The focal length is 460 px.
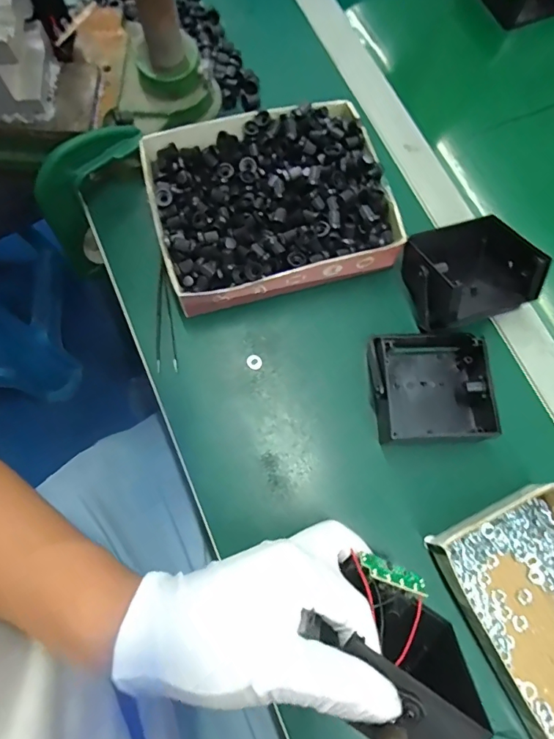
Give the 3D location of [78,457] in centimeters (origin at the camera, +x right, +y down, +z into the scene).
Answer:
(-23.1, 10.2, 53.5)

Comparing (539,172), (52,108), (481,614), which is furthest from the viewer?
(539,172)

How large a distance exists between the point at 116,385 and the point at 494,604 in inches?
38.72

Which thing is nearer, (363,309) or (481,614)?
(481,614)

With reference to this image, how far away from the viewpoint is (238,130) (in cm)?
42.4

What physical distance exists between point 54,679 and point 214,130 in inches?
17.34

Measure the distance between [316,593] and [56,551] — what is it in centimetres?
14.4

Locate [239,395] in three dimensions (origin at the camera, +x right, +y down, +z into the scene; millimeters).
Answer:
(-32, 22, 392)

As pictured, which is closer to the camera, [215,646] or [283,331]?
[215,646]

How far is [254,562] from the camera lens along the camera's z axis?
25.5 cm

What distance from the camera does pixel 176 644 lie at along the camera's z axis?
22.2 cm

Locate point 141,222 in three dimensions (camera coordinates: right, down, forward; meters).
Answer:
(-0.124, -0.135, 0.422)

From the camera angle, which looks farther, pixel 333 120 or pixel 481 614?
pixel 333 120

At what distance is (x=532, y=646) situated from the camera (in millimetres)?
340

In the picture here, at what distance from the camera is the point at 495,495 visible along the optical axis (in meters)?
0.37

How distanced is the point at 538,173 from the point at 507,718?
890 mm

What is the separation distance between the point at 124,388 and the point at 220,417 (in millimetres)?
831

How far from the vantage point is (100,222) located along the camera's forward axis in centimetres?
43.9

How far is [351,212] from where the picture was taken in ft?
1.28

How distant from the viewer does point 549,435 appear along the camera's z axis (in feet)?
1.25

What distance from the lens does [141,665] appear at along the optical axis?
0.712ft

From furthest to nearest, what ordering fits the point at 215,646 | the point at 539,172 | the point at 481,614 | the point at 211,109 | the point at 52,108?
the point at 539,172 → the point at 211,109 → the point at 52,108 → the point at 481,614 → the point at 215,646

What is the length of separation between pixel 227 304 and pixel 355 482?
0.606 ft
